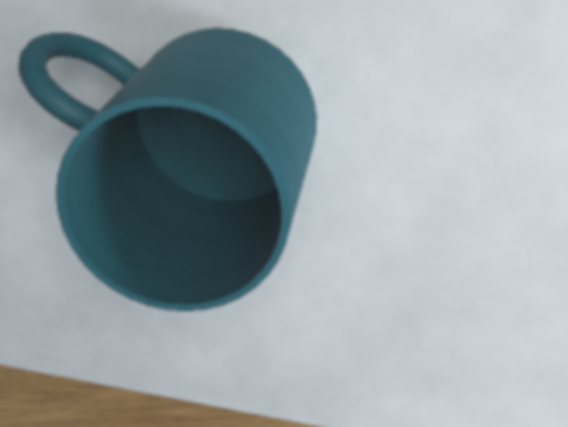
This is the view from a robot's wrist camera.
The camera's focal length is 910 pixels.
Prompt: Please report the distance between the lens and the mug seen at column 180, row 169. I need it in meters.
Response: Its depth is about 0.422 meters.

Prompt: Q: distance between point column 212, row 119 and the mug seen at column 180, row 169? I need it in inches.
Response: About 1.1 inches.

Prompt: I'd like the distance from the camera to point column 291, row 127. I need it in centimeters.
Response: It's about 34.9 centimeters away.

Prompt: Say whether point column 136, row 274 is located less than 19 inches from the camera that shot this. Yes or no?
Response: yes

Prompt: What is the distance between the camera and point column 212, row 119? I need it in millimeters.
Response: I'd say 410 millimeters.

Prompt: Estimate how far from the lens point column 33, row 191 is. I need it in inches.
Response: That's 17.4 inches.

